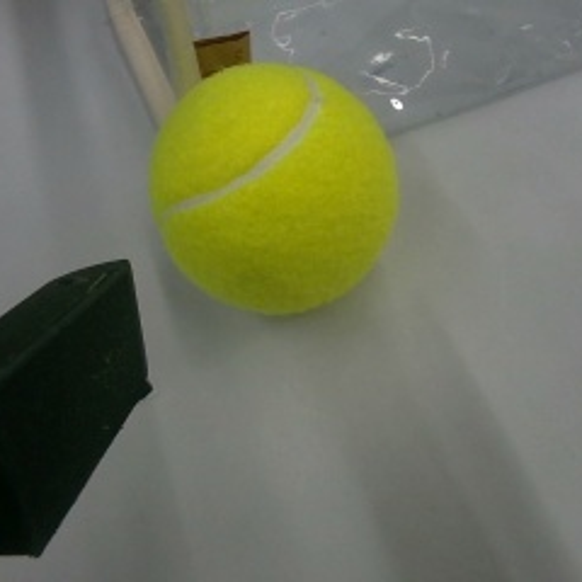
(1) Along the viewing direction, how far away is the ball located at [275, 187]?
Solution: It's 4.6in away.
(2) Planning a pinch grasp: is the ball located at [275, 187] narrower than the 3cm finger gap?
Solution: no
